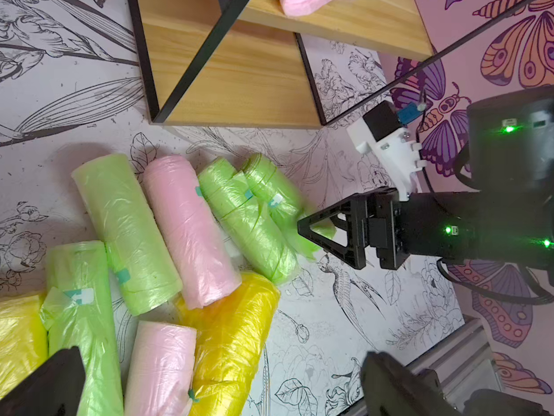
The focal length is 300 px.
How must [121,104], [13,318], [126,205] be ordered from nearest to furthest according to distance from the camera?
1. [13,318]
2. [126,205]
3. [121,104]

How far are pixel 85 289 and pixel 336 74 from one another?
545 millimetres

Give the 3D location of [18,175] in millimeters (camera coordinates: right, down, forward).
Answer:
(-228, -27, 228)

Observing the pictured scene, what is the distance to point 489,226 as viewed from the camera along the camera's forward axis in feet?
0.905

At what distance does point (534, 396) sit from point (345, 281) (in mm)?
445

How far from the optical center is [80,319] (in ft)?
0.648

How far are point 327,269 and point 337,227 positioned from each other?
117 millimetres

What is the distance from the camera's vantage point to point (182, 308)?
286 mm

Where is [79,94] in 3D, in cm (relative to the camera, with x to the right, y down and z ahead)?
(-20.5, -11.0, 27.6)

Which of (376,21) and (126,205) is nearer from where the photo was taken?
(126,205)

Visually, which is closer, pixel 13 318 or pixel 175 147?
pixel 13 318

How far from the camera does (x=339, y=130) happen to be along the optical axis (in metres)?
0.545

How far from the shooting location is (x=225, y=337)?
0.276 meters

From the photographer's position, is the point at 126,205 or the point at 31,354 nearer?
the point at 31,354

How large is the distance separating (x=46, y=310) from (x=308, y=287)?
0.990ft

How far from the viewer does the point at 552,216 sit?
0.254 m

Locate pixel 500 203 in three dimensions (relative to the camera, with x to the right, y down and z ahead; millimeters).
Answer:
(173, -4, 272)

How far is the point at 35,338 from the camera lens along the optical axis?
18.5cm

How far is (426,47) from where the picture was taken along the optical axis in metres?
0.376

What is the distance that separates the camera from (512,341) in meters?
0.642

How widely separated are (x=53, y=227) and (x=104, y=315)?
0.094 metres

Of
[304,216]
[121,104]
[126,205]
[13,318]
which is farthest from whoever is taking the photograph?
[304,216]

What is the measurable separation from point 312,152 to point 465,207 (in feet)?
0.782
